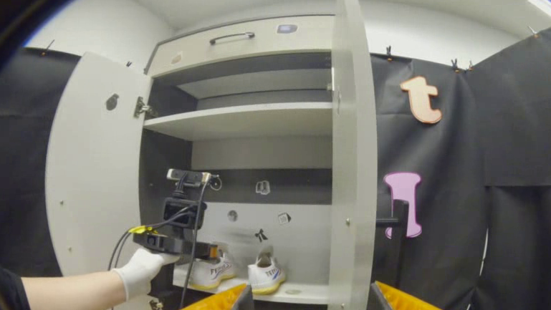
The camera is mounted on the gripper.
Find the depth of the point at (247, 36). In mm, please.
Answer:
about 493 millimeters
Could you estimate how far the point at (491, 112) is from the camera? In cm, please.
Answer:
about 68.5 centimeters
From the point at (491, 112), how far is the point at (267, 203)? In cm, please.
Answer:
about 107.3 centimeters
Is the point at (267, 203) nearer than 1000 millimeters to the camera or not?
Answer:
yes
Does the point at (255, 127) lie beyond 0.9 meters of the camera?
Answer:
no
